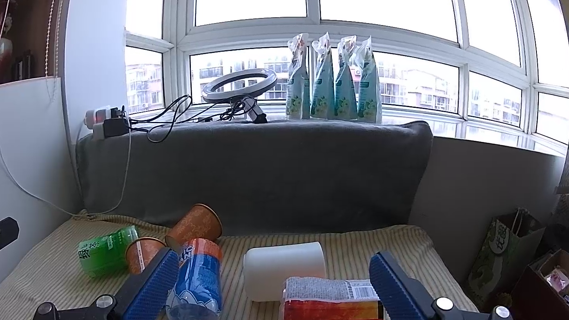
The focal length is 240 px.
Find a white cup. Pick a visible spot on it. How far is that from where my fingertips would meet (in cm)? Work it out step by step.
Where the fingertips would meet: at (273, 251), depth ≈ 12.9 cm
White cup: at (285, 270), depth ≈ 27.8 cm
Ahead = object depth − fingertip depth = 27.8 − 12.9 = 14.9 cm
Right of the fingertips ≈ 1.5 cm
Down from the fingertips ≈ 6.6 cm
Total distance = √(ahead² + right² + down²) = √(14.9² + 1.5² + 6.6²) = 16.4 cm
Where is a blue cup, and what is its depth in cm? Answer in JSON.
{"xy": [196, 286], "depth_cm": 25.2}
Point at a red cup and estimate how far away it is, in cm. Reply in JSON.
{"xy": [195, 226], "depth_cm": 39.0}
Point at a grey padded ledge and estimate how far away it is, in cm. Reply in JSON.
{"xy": [255, 172], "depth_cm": 47.1}
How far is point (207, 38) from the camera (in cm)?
108.3
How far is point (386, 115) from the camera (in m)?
1.064
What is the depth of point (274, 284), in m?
0.276
